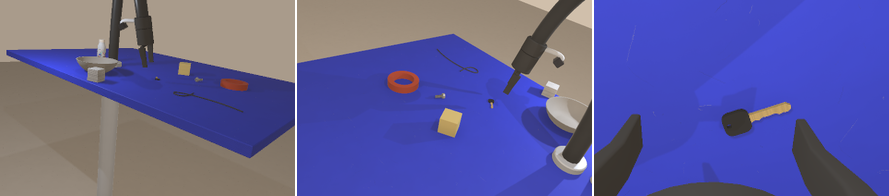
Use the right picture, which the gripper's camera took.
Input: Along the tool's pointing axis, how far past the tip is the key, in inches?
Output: 2.6 inches
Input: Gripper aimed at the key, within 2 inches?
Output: yes
